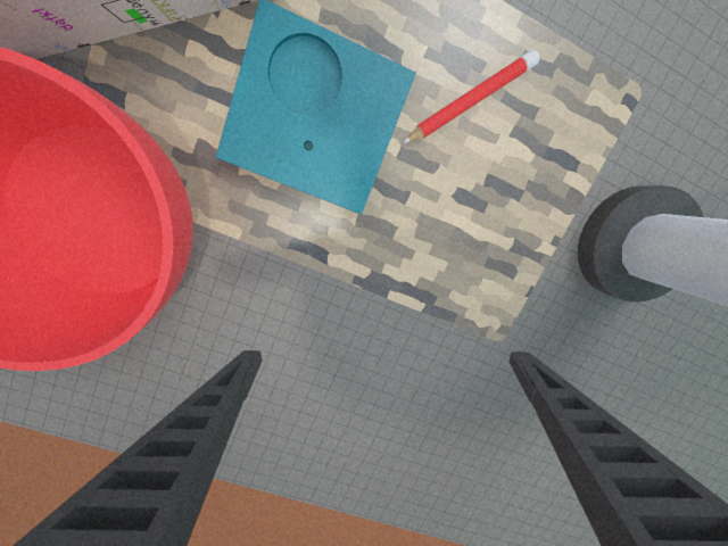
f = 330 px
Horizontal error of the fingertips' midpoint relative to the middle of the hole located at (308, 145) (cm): 9
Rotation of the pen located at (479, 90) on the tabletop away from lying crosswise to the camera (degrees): 32
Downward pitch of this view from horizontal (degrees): 75
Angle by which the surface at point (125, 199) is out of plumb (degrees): 90
